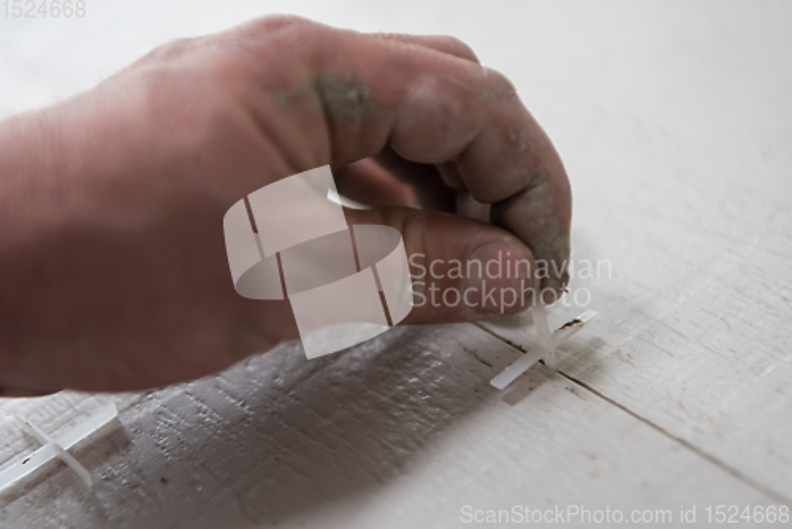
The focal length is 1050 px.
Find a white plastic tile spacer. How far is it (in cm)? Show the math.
Position in the image: (537, 353)
Endpoints: (493, 385), (594, 311)
Size in the image = sqrt((594 - 493)^2 + (385 - 311)^2) = 125 px
Actual size ≈ 2.9 cm
Depth = focal length * actual size / size in the image = 1050 * 2.9 / 125 = 24.4 cm
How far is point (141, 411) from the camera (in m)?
0.247
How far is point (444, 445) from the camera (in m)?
0.225
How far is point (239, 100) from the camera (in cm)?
20.6
